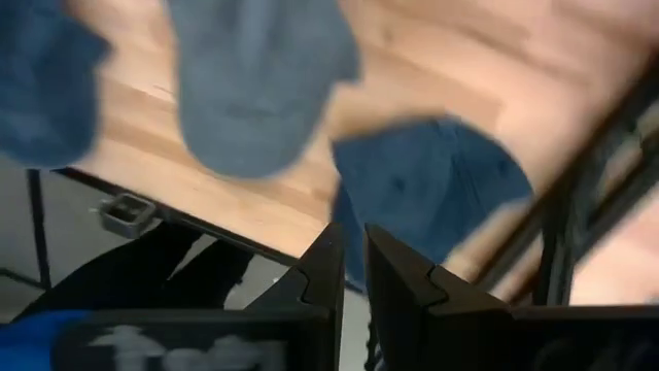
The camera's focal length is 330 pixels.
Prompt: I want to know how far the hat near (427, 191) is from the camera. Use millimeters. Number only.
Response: 356

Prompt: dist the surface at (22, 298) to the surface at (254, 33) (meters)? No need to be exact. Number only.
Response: 2.78

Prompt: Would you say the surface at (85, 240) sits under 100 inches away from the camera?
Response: Yes

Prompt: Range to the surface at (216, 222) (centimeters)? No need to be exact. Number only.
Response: 44

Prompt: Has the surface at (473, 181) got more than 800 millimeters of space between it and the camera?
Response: No

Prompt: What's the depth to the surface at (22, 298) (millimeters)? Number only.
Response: 2129

